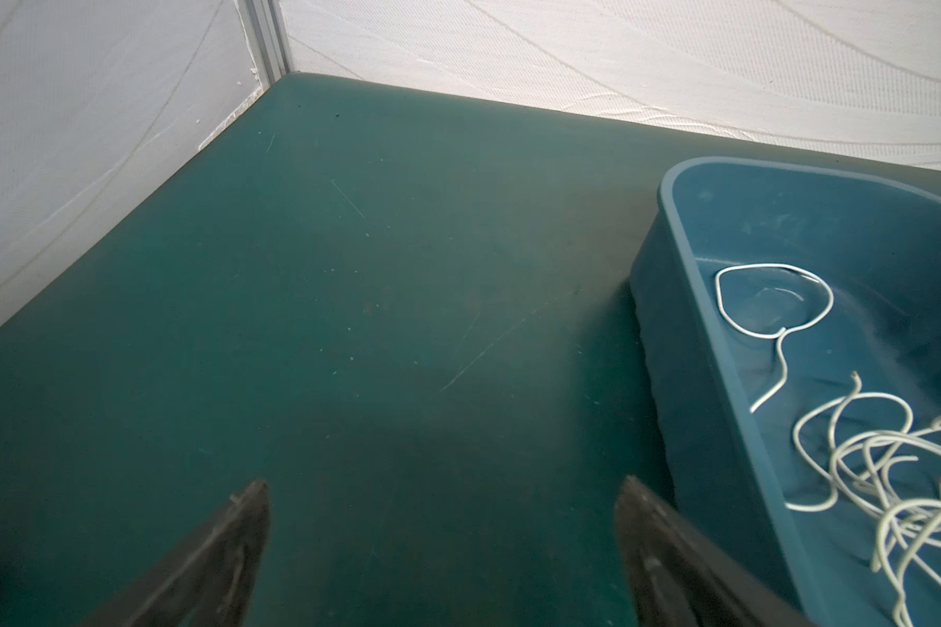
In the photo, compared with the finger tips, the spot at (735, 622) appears lower.
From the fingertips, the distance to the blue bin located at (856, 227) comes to 28 cm.
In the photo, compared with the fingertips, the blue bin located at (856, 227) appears higher.
